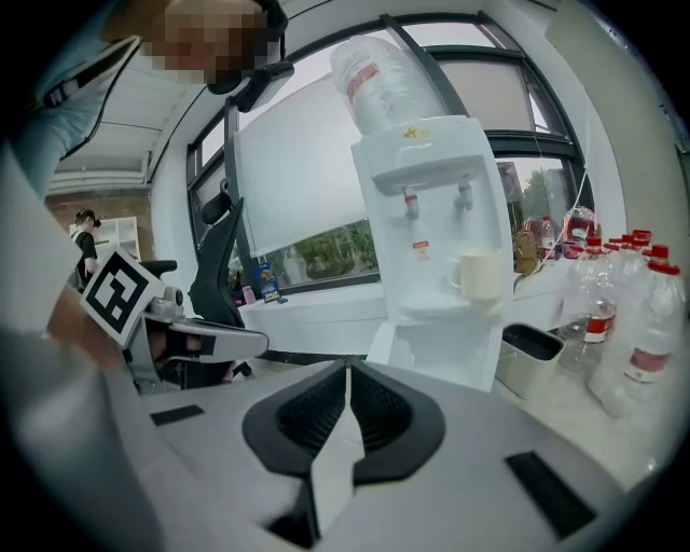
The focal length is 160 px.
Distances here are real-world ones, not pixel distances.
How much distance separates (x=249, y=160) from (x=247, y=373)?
167.6cm

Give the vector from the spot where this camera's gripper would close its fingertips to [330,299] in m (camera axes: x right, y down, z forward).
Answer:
(-0.068, 0.053, 0.718)

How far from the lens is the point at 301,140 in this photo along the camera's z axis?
0.94m

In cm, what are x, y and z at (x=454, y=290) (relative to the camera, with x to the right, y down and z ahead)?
(24.3, 2.7, 32.2)

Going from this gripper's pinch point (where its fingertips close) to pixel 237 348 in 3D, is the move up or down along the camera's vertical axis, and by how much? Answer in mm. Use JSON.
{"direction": "down", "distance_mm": 22}

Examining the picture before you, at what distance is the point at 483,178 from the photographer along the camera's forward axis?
246mm

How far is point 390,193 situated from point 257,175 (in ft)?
4.35

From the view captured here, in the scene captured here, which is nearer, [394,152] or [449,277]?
[394,152]

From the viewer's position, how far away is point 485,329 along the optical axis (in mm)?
355

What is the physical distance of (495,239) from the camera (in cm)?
26.7

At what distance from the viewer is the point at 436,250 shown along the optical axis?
1.084ft

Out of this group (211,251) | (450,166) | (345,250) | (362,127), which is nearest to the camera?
(450,166)

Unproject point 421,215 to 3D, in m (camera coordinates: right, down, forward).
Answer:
(0.167, -0.140, 0.326)

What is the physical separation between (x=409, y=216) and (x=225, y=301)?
71.4cm

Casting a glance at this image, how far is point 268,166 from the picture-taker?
1.07m

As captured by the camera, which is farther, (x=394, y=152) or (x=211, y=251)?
(x=211, y=251)

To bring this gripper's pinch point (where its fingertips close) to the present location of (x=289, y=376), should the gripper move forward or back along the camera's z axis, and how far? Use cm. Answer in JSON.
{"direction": "back", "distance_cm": 2.7}

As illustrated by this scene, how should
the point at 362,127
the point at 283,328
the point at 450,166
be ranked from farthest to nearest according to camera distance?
the point at 283,328
the point at 362,127
the point at 450,166

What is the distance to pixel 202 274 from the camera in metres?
0.68

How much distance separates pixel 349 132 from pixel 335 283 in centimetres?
99.0

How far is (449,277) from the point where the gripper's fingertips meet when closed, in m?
0.33

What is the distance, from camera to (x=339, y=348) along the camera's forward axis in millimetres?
803

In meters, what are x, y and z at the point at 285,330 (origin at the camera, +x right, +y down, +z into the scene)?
(-0.355, 0.309, 0.911)

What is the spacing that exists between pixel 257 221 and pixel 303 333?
1.00 metres

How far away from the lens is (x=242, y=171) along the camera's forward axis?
1164 millimetres

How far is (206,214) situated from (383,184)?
3.467ft
